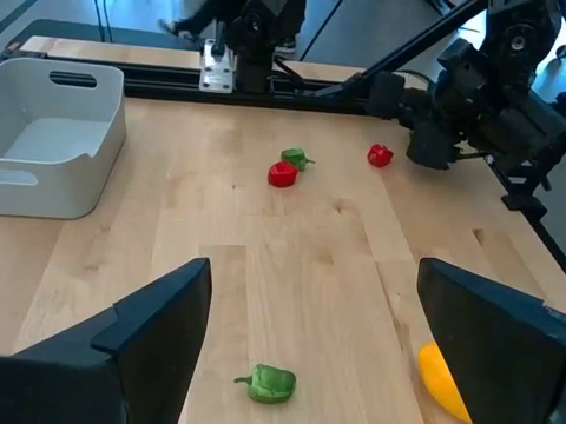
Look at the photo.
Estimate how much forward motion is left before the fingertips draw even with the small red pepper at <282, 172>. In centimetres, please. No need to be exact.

37 cm

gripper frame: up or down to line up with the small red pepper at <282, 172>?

Down

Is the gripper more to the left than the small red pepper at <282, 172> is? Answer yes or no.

No

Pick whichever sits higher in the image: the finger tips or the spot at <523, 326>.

The finger tips

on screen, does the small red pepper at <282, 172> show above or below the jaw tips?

Above

